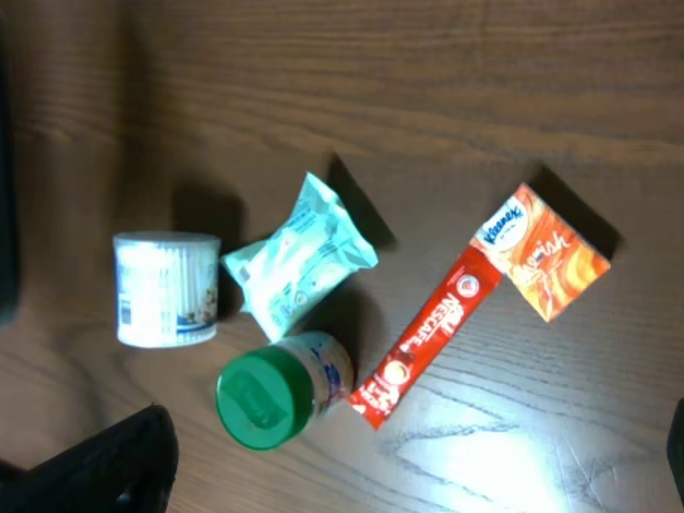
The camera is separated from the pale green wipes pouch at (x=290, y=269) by 36.5 centimetres.
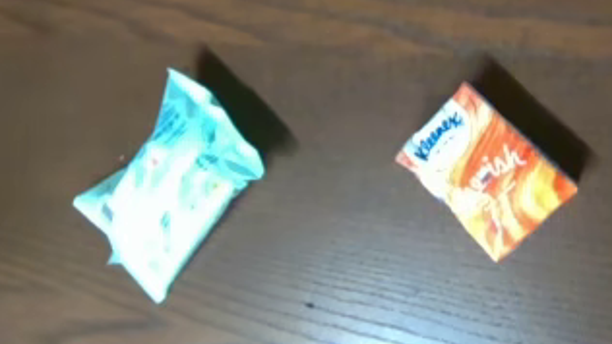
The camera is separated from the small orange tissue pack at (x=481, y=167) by 29.4 centimetres.
